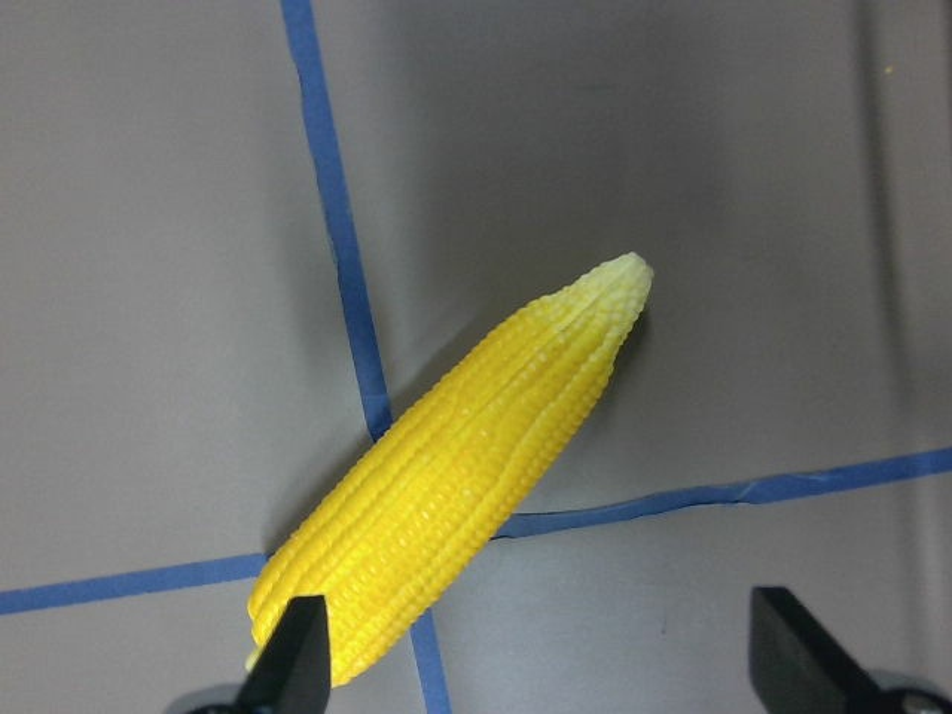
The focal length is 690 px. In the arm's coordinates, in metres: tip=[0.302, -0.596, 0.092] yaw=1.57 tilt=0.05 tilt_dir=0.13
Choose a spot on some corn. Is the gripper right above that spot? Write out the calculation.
Corn: at (391, 536)
Spot straight below the gripper: (518, 502)
Offset right in the image ≈ -0.040 m
Offset up in the image ≈ -0.008 m
Image right, in the arm's axes = (cos(yaw), sin(yaw)) = (cos(1.57), sin(1.57)) = (0.001, 1.000)
Image up, in the arm's axes = (-sin(yaw), cos(yaw)) = (-1.000, 0.001)
Move = offset right × image right + offset up × image up = -0.040 × (0.001, 1.000) + (-0.008) × (-1.000, 0.001) = (0.008, -0.040) m
New position = tip + move = (0.302, -0.596) + (0.008, -0.040) = (0.310, -0.636) m
Length of the move = √(0.008² + (-0.040)²) = 0.041 m
Lined up (within 0.02 m)? 0.041 ≥ 0.02, so no
